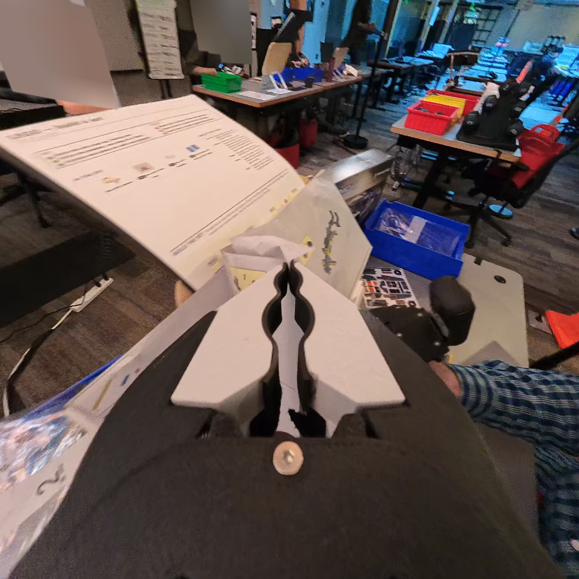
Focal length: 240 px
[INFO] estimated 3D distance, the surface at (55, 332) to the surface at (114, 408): 169.0 centimeters
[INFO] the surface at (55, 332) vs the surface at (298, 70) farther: the surface at (298, 70)
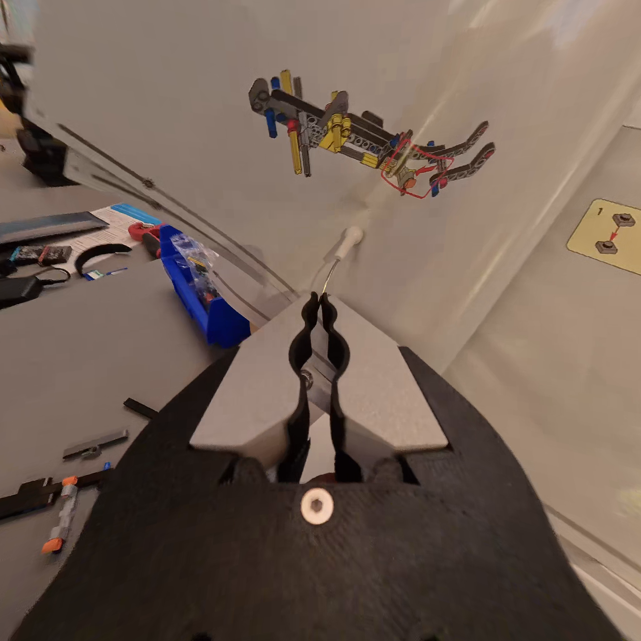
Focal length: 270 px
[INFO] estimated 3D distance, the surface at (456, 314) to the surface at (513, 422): 5.3 centimeters
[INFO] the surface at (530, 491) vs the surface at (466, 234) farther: the surface at (466, 234)
